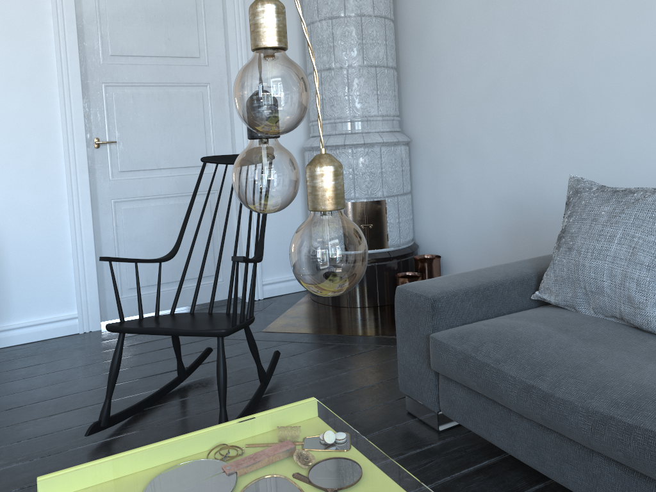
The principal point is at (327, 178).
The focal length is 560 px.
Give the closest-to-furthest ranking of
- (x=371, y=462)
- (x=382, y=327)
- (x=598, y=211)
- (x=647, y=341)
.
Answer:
(x=647, y=341)
(x=598, y=211)
(x=382, y=327)
(x=371, y=462)

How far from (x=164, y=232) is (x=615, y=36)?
9.09 feet

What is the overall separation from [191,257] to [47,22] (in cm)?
167

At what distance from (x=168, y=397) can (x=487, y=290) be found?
1390 millimetres

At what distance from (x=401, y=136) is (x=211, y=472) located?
8075 millimetres

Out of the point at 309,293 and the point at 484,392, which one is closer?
the point at 484,392

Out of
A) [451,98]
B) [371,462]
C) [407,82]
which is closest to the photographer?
[451,98]

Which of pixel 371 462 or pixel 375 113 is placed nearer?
pixel 375 113

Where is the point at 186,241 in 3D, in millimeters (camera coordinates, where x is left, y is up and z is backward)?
(934, -415, -3712)

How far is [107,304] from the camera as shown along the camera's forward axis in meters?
3.49

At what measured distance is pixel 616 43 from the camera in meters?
2.48

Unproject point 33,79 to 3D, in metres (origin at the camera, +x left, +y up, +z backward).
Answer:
(1.69, 0.57, -3.23)

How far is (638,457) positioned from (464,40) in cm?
252

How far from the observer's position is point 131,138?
3.54m

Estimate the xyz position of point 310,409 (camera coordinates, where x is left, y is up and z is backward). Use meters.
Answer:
(0.32, -4.25, -10.37)

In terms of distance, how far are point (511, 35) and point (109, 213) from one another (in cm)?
257

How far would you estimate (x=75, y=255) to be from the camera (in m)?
3.32

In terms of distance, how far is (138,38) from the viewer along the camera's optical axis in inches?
140

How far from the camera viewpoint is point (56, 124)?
329cm

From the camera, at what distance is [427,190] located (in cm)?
373

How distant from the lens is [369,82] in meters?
3.55

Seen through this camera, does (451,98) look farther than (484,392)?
Yes

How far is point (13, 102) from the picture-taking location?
319cm
